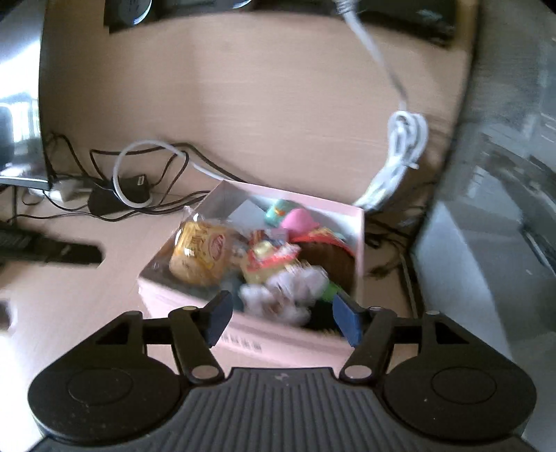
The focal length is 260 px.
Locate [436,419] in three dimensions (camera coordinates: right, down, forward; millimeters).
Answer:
(32, 36, 36)

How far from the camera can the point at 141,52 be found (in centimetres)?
26.8

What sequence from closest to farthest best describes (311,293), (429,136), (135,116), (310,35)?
1. (311,293)
2. (310,35)
3. (429,136)
4. (135,116)

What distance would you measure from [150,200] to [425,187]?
41.8 cm

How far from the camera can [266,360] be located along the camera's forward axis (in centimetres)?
22.5

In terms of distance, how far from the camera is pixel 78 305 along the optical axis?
24.1cm

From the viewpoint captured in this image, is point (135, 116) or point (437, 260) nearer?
point (437, 260)

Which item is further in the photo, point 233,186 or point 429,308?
point 233,186

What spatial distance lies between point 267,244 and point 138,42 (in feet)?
1.15

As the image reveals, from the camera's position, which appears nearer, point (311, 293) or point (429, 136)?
point (311, 293)

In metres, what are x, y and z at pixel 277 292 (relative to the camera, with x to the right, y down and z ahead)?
(0.000, 0.043, 0.210)

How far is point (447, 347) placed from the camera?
6.0 cm

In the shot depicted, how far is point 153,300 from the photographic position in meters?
0.22

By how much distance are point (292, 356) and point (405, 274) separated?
180mm

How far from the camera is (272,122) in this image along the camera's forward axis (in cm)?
31.8

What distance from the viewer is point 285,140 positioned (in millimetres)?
330

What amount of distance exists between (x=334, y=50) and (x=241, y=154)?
7.58 inches

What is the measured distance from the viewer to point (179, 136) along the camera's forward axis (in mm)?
351

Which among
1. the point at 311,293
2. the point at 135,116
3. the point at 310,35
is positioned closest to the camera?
the point at 311,293

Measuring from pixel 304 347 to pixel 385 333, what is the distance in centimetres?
13.4

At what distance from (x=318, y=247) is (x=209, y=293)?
0.373 feet

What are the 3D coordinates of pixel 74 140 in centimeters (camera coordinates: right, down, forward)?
(-40.9, -19.9, 37.9)

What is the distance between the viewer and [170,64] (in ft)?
0.92
